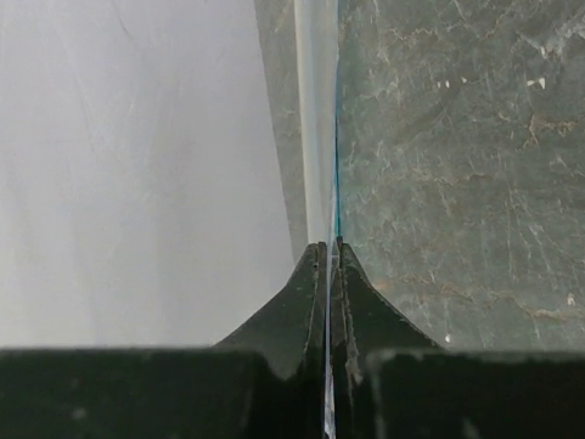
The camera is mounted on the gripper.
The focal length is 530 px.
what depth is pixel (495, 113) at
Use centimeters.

19.2 centimeters

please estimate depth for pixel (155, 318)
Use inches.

27.3 inches

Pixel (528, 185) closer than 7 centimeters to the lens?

no

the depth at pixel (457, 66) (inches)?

8.3 inches

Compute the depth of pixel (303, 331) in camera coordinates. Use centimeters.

8.4 centimeters

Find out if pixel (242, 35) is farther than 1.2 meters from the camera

no

